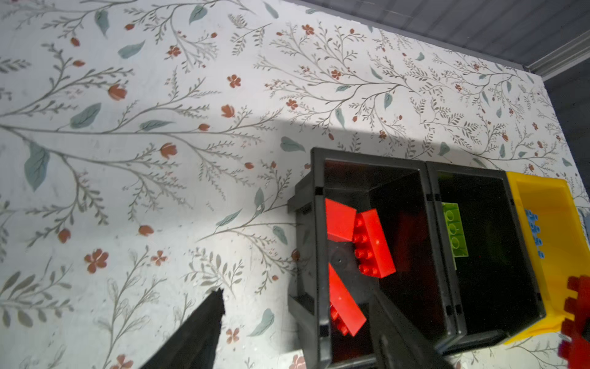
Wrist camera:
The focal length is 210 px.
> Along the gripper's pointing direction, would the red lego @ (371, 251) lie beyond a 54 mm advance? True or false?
true
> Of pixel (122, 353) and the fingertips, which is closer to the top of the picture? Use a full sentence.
The fingertips are closer to the top edge than pixel (122, 353).
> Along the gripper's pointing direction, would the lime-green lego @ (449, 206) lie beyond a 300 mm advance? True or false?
false
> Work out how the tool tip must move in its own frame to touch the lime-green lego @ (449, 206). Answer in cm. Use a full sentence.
In the end effector's own frame, reaching the lime-green lego @ (449, 206) takes a move of 20.5 cm to the right, 6.1 cm down and 16.9 cm forward.
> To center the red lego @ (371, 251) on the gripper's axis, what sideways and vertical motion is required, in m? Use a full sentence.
To center the red lego @ (371, 251) on the tool axis, the gripper moves 0.080 m to the right and 0.067 m down.
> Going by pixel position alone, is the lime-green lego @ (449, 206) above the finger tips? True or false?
True.
